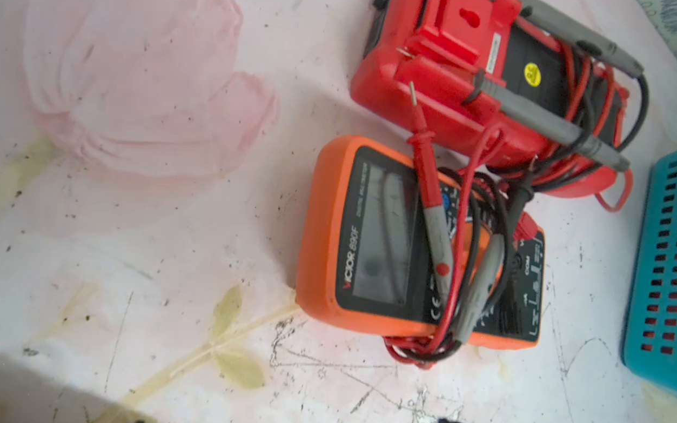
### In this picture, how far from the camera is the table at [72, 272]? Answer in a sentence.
The table at [72, 272] has a depth from the camera of 14.0cm.

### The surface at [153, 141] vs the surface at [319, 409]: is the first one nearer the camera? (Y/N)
Y

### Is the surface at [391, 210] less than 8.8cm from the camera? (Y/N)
N

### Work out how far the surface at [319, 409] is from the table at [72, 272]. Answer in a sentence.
The actual distance between the surface at [319, 409] and the table at [72, 272] is close to 13.8cm.

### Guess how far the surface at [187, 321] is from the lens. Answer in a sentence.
In camera coordinates, the surface at [187, 321] has a depth of 16.2cm.

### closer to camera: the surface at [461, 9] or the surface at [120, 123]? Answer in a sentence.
Of the surface at [461, 9] and the surface at [120, 123], nearest the camera position is the surface at [120, 123].

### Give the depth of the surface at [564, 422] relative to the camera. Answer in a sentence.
The image puts the surface at [564, 422] at a depth of 29.8cm.

